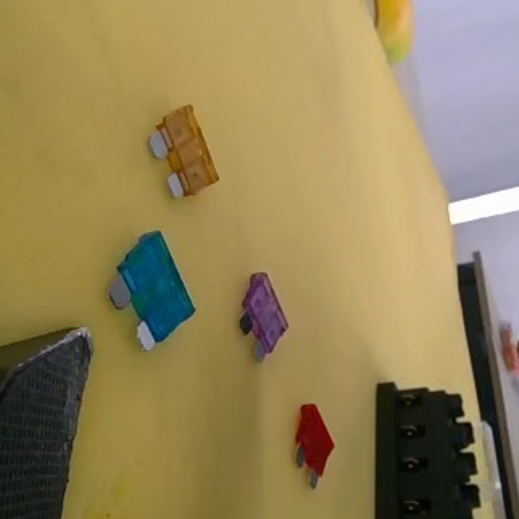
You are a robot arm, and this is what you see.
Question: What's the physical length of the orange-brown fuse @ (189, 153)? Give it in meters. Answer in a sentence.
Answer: Along its longest axis, the orange-brown fuse @ (189, 153) measures 0.018 m.

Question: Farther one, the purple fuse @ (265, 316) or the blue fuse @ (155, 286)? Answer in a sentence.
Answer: From the camera's viewpoint, the farther of the purple fuse @ (265, 316) and the blue fuse @ (155, 286) is the purple fuse.

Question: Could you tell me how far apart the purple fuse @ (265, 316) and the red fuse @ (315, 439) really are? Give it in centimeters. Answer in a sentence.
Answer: The direct distance between the purple fuse @ (265, 316) and the red fuse @ (315, 439) works out to 4.3 cm.

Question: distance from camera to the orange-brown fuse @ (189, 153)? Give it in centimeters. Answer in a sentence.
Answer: From where the picture was taken, the orange-brown fuse @ (189, 153) is about 14.4 cm away.

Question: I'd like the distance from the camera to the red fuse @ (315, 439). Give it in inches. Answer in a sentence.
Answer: From the viewpoint of this photo, the red fuse @ (315, 439) is 7.3 in away.

